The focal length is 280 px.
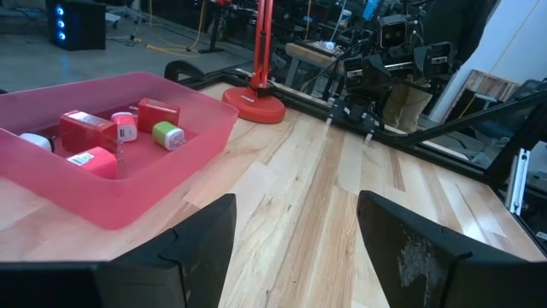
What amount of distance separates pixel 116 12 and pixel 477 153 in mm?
5955

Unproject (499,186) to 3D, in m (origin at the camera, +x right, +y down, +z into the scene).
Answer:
(0.547, 0.073, 0.668)

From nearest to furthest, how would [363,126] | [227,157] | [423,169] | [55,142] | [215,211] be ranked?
1. [215,211]
2. [55,142]
3. [227,157]
4. [423,169]
5. [363,126]

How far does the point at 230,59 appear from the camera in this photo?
5.014 m

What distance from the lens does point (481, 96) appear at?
3.819m

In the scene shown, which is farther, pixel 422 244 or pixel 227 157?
pixel 227 157

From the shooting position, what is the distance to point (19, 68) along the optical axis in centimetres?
245.0

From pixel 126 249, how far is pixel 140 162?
0.140 m

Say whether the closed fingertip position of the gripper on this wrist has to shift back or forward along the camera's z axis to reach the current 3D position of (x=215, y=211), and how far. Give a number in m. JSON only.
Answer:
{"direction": "back", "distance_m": 0.024}

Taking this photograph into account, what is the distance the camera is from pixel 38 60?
2.709m

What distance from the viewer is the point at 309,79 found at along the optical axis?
10.322 feet

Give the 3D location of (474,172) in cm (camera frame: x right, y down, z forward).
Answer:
(49.9, 3.9, 68.6)

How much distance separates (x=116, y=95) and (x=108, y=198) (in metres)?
0.251

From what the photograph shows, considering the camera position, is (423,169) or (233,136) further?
(423,169)

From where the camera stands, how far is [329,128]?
0.699 m

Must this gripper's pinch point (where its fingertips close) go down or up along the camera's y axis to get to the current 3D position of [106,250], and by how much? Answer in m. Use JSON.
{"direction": "down", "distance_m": 0.065}

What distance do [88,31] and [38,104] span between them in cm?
379.0

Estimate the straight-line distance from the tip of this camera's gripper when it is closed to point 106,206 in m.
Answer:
0.212

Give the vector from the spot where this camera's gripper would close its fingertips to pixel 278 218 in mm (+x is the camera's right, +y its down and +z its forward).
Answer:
(-7, 59, 243)

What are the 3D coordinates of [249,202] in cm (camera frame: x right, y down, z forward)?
(-3.5, 5.9, 36.3)

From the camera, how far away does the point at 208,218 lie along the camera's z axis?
0.080 m

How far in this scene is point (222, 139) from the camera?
42.6 cm

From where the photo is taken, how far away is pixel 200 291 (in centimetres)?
6.8

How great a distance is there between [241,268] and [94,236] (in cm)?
14.1

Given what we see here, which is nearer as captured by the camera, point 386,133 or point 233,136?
point 233,136

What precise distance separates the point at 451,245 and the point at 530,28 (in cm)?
526.0

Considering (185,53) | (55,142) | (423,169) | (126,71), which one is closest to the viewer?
(55,142)
